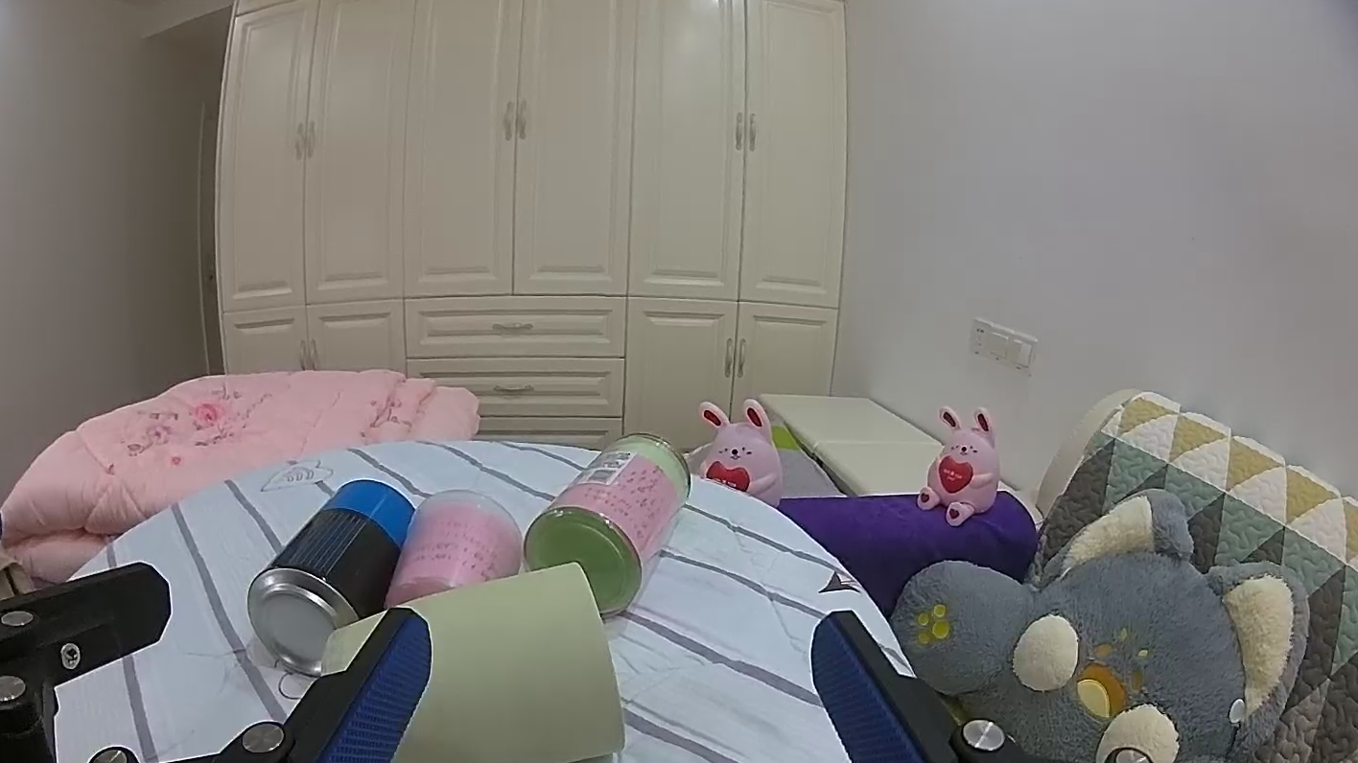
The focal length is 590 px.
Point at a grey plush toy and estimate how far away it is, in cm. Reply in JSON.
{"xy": [1094, 670], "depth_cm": 44.8}
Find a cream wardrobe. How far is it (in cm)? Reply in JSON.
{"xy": [534, 129], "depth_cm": 176.0}
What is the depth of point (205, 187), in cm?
258.0
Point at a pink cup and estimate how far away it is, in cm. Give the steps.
Position in the image: (465, 541)
Edges: (400, 553), (515, 523)
Apparent size = sqrt((515 - 400)^2 + (553 - 523)^2) = 119 px
Actual size ≈ 6.0 cm
Distance = focal length * actual size / apparent size = 590 * 6.0 / 119 = 29.7 cm
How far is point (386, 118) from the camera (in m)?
1.689
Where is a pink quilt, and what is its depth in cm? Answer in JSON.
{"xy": [140, 458], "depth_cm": 82.1}
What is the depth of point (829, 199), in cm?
190.8
